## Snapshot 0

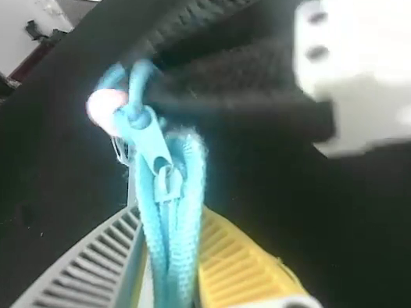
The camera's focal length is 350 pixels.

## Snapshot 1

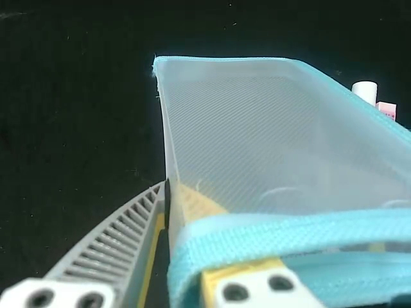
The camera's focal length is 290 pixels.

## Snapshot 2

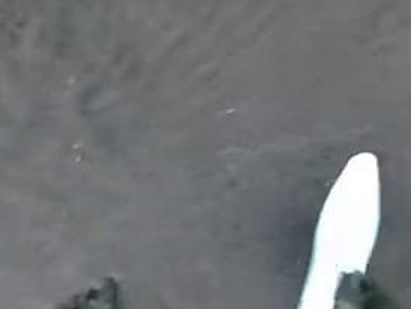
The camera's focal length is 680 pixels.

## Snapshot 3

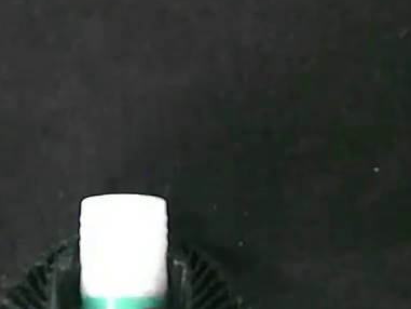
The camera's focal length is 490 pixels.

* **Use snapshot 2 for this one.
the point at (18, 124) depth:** 6.0 inches
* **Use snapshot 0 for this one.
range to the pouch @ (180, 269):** 4.2 inches
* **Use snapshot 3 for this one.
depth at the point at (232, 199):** 5.0 inches
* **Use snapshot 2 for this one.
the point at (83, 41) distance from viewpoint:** 5.6 inches
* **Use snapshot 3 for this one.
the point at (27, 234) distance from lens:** 5.0 inches
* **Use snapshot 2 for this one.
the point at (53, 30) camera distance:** 5.6 inches
